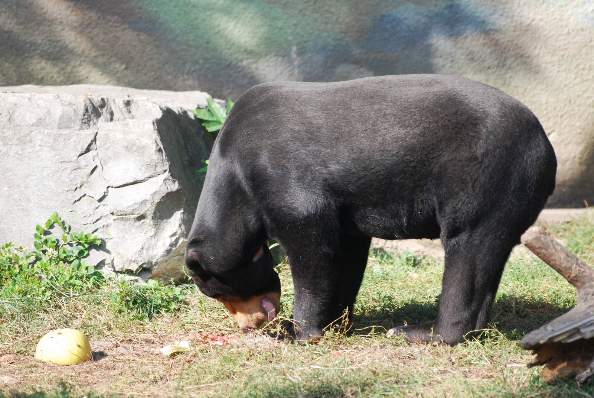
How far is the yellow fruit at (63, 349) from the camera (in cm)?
1220.0
